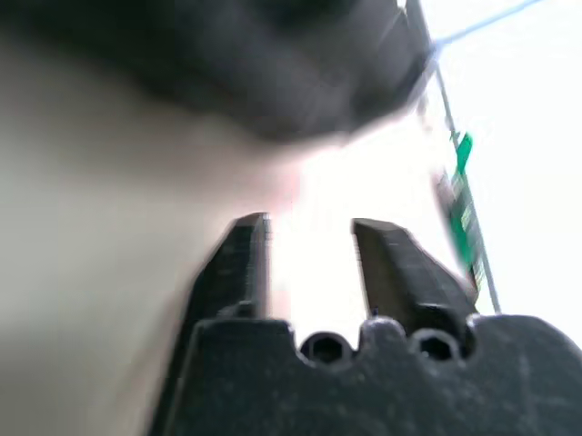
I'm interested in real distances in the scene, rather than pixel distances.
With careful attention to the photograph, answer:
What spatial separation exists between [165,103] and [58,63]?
0.033 m

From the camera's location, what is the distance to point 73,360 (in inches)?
3.58

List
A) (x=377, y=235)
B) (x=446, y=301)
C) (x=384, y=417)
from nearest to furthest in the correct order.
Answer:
(x=384, y=417), (x=446, y=301), (x=377, y=235)

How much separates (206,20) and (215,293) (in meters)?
0.084

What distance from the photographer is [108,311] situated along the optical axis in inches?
3.96

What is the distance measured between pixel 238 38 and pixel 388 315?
0.098 metres

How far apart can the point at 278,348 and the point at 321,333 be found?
11 mm

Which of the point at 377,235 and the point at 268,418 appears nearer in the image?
the point at 268,418

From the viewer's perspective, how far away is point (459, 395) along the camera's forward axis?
50 mm

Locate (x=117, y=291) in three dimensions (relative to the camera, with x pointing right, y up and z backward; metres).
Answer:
(-0.049, -0.022, -0.103)

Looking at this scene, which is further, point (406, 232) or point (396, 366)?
point (406, 232)

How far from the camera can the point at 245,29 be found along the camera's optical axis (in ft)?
0.387

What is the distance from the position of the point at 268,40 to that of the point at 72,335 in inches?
4.37

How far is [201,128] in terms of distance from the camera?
136 mm

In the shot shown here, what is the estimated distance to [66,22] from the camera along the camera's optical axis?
10.3cm

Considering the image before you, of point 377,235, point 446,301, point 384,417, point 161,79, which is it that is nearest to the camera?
point 384,417

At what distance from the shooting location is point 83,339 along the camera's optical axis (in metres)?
0.094

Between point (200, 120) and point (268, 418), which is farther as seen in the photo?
point (200, 120)

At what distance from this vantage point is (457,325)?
2.59 inches

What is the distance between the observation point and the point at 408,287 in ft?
0.234

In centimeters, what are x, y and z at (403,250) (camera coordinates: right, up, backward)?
(2.6, -0.8, -8.2)

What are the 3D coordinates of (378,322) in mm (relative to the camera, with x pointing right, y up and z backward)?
(16, -19, -64)
